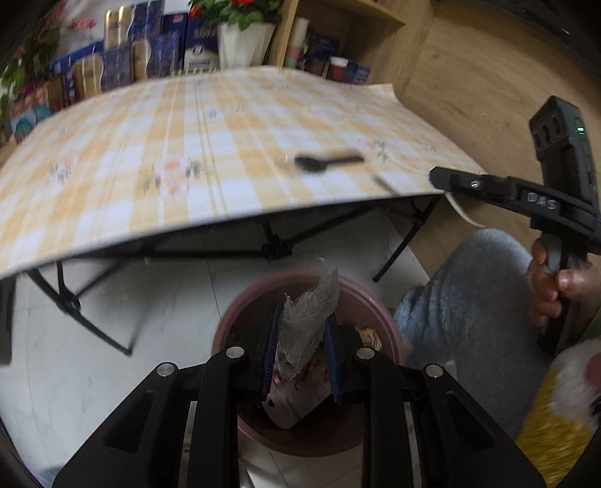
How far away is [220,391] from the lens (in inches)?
2.20

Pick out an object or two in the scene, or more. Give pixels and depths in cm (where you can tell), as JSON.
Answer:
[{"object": "brown-pink bin", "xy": [240, 300], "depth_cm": 28.6}, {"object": "black fork", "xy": [326, 161], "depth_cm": 23.9}, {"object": "crumpled clear plastic wrapper", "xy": [308, 311]}]

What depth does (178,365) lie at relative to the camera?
0.48m

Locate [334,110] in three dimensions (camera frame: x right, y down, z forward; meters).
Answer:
(0.066, -0.261, 0.375)

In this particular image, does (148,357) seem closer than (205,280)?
Yes

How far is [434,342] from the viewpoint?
1.003 ft

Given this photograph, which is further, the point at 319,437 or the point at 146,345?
the point at 146,345

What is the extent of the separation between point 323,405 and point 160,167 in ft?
1.52

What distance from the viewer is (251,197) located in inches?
7.07

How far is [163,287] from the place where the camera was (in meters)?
0.60

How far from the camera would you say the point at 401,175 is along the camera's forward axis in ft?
0.88

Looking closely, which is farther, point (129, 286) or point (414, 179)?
point (129, 286)

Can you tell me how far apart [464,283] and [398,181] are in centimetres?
18.1

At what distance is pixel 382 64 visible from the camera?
0.63 m

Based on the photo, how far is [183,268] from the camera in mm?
649

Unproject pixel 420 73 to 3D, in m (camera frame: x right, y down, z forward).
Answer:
(0.466, -0.679, 0.602)

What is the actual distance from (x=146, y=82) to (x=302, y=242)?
719 mm

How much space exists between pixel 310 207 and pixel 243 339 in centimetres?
13.0
